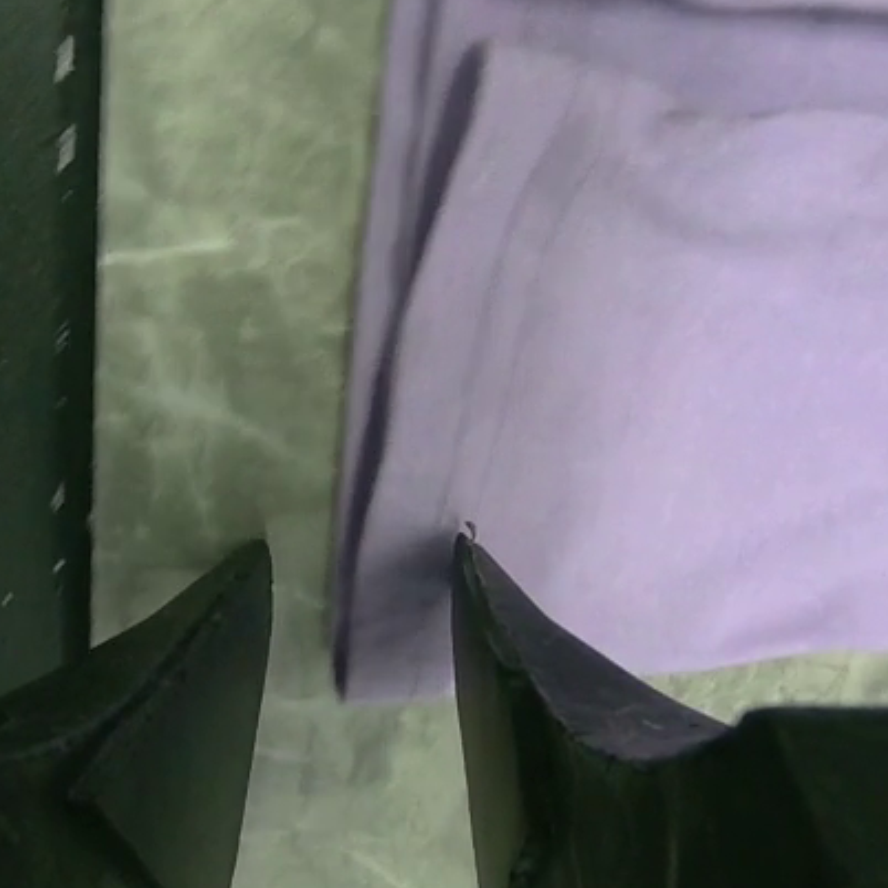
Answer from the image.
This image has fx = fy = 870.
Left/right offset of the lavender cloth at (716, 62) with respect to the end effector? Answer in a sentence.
In the left-right direction, the lavender cloth at (716, 62) is displaced from the claw by 2.1 inches to the right.
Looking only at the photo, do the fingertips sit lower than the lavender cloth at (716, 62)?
Yes.
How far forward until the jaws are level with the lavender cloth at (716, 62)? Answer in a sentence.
The forward distance from the fingertips along the gripper's pointing direction to the lavender cloth at (716, 62) is 1.8 inches.
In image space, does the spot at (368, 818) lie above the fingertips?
No.
